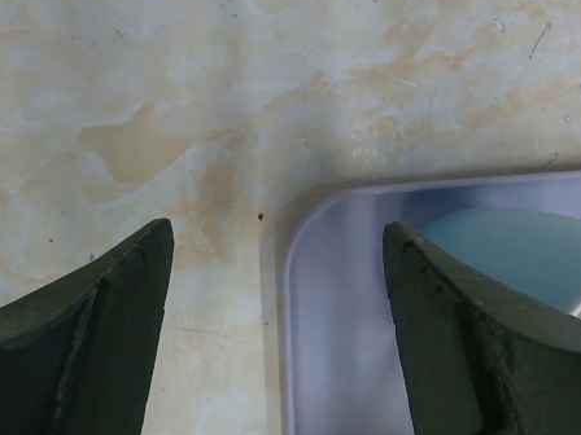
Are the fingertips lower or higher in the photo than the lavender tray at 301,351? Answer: higher
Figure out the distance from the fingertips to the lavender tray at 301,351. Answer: 95 millimeters
